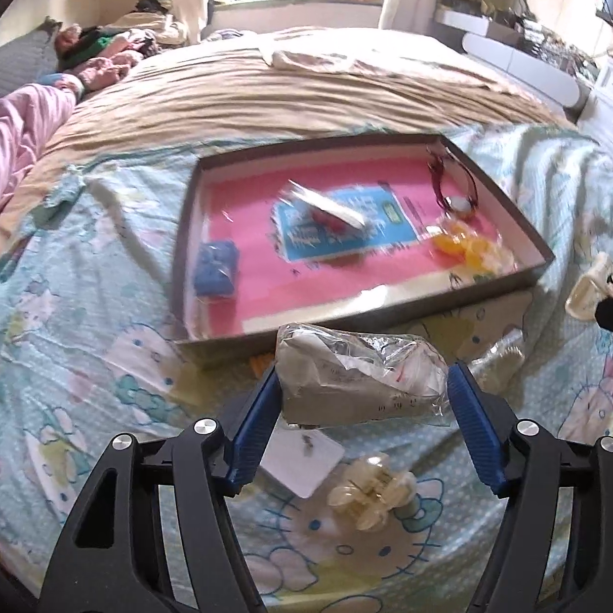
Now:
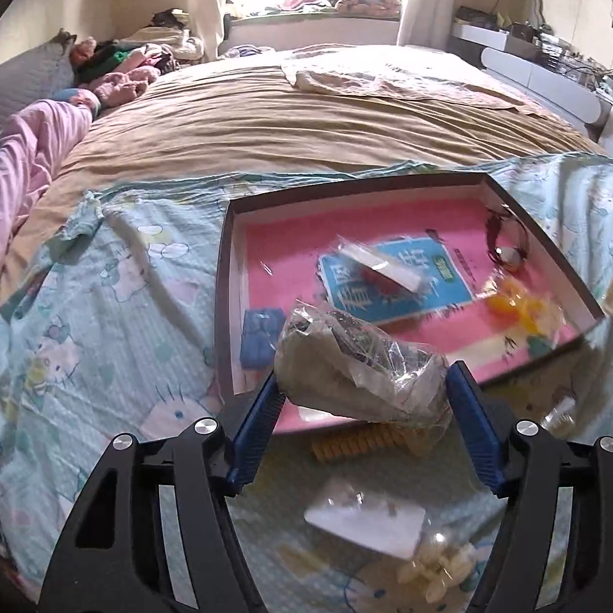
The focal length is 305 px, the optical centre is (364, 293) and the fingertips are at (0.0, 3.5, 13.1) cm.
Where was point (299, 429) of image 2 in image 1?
[237, 338]
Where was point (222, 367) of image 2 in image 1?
[177, 297]
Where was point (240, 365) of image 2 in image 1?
[194, 295]
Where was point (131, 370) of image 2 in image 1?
[100, 309]
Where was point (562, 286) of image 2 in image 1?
[512, 231]
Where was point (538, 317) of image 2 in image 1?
[484, 256]
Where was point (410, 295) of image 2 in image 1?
[357, 234]
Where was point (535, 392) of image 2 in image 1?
[480, 325]
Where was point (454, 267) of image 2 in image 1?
[403, 213]
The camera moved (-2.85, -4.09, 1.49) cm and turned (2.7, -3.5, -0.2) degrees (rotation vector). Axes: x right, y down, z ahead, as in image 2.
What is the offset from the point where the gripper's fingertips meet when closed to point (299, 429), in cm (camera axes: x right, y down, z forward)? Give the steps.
In image 1: (237, 338)
Lens distortion: too large to triangulate
Depth: about 14.9 cm
Right of the camera: about -3.5 cm
Down from the camera: about 7.3 cm
Offset = (right, down, depth) - fingertips = (-3.5, 7.3, 14.9) - (0.0, 3.5, 13.1) = (-3.5, 3.8, 1.8) cm
Between the fingers? no
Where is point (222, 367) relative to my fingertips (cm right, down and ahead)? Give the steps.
In image 1: (177, 297)
Lens distortion: too large to triangulate
Depth: about 17.2 cm
Right of the camera: about -8.9 cm
Down from the camera: about 4.6 cm
Offset = (right, down, depth) - fingertips = (-8.9, 4.6, 17.2) - (0.0, 3.5, 13.1) = (-8.9, 1.1, 4.1) cm
Between the fingers? no
